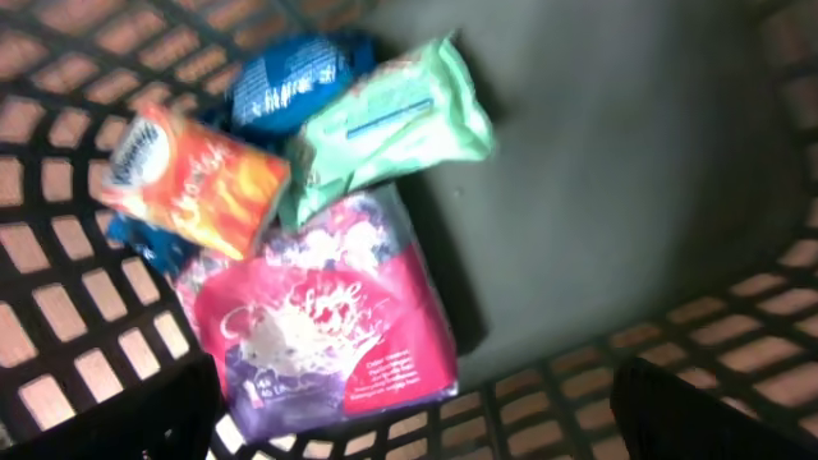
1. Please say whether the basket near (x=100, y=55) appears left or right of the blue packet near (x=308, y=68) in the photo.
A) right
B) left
B
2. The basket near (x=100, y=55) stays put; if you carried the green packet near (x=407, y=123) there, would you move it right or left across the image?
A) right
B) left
B
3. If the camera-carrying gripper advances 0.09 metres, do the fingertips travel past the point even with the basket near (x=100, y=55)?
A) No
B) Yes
A
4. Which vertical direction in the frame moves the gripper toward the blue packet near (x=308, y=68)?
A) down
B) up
B
